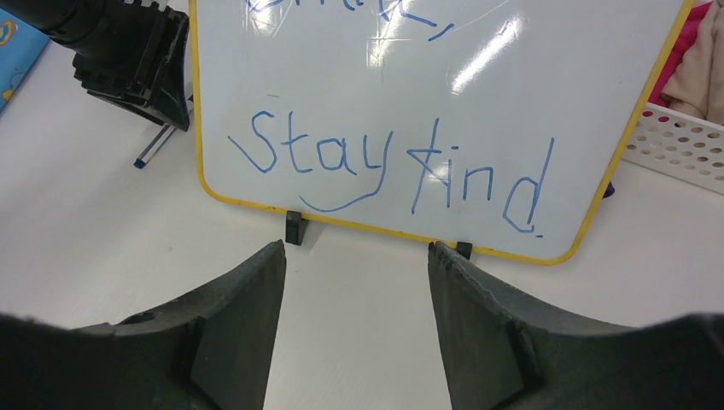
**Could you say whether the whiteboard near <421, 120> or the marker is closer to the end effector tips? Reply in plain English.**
Checking the whiteboard against the marker, the one nearer my gripper is the whiteboard.

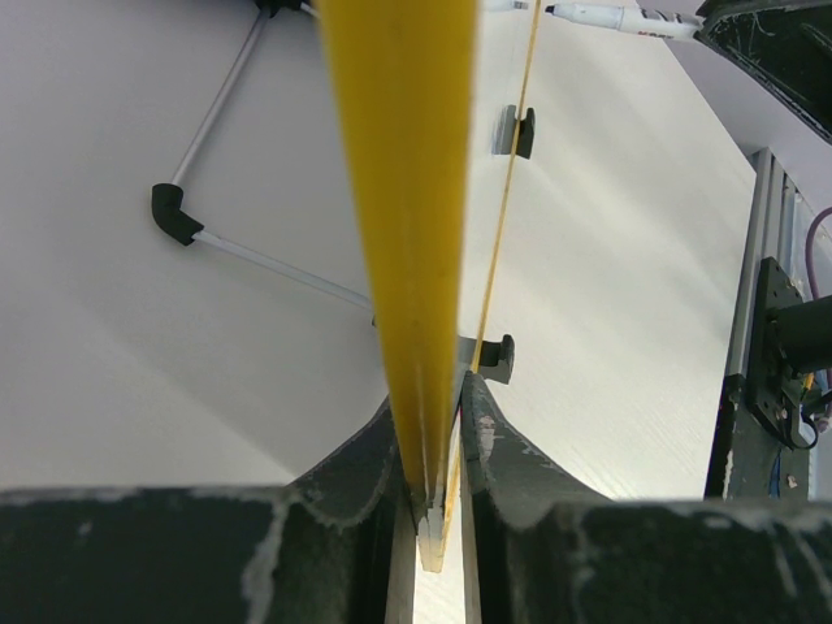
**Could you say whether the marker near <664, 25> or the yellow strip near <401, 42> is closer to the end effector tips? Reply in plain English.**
Checking the marker near <664, 25> against the yellow strip near <401, 42>, the one nearer my gripper is the yellow strip.

